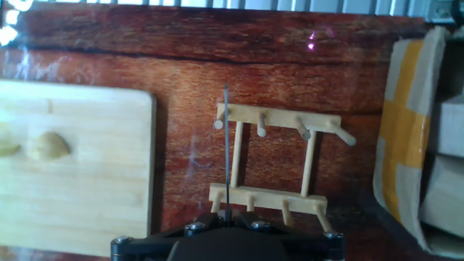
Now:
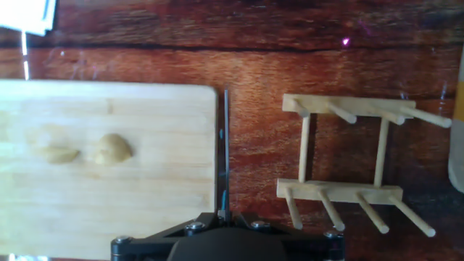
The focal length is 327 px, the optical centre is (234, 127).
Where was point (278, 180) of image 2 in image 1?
[212, 184]
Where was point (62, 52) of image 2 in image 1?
[7, 53]
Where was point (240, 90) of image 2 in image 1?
[178, 96]
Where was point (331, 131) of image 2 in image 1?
[264, 140]
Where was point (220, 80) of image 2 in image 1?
[159, 87]
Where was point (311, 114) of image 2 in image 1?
[244, 124]
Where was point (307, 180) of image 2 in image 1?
[239, 185]
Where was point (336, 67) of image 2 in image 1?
[269, 80]
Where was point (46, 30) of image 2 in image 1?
out of view
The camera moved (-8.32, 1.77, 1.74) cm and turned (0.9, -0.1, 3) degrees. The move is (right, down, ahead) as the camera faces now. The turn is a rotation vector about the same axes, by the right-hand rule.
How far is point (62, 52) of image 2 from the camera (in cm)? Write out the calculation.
Match in image 1: (7, 53)
Lens distortion: small
Without the rotation = (7, 53) rotated by (-0.9, 0.1, -3) degrees = (5, 70)
Parallax in x = 5 - 62 = -57 px
Pixels from centre = 5 - 234 = -229 px
Depth = (focal length * move right - pixels from centre * move ahead) / parallax = (327 * (-8.32) - (-229) * 1.74) / (-57) = (-2720.64 - (-398.46)) / (-57) = -2322.18 / (-57) = 40.7 cm
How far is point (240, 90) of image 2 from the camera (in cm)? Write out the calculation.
Match in image 1: (178, 96)
Lens distortion: small
Without the rotation = (178, 96) rotated by (-0.9, 0.1, -3) degrees = (177, 104)
Parallax in x = 177 - 240 = -63 px
Pixels from centre = 177 - 234 = -57 px
Depth = (focal length * move right - pixels from centre * move ahead) / parallax = (327 * (-8.32) - (-57) * 1.74) / (-63) = (-2720.64 - (-99.18)) / (-63) = -2621.46 / (-63) = 41.6 cm
